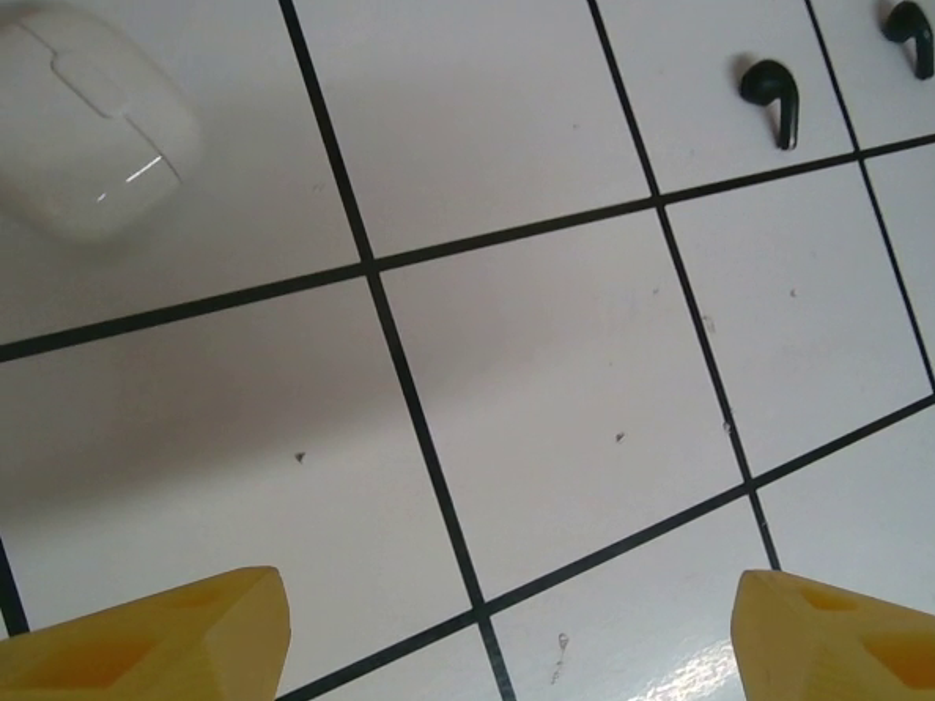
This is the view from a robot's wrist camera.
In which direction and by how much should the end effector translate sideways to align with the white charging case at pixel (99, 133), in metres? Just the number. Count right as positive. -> -0.098
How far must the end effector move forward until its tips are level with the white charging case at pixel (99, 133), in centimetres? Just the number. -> 8.8
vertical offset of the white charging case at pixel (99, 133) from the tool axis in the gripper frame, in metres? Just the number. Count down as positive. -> -0.058
